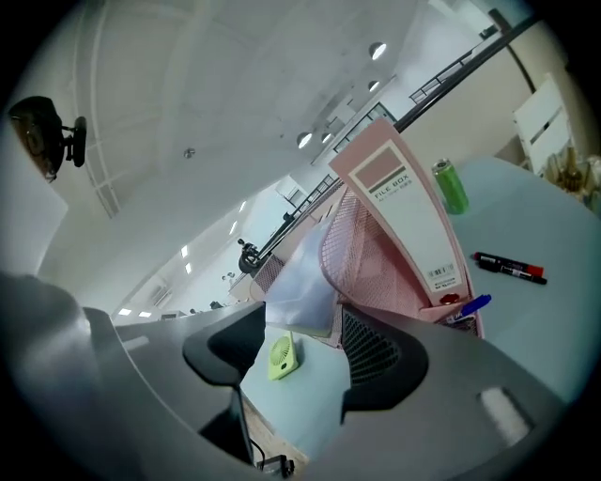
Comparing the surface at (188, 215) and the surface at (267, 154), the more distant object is the surface at (267, 154).
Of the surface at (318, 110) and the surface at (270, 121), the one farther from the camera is the surface at (318, 110).
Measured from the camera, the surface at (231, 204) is 3.02 metres away.
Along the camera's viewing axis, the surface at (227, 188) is 2.95 metres out.
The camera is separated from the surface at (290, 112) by 3.41 metres.
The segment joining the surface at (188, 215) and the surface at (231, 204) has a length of 1.01 metres.
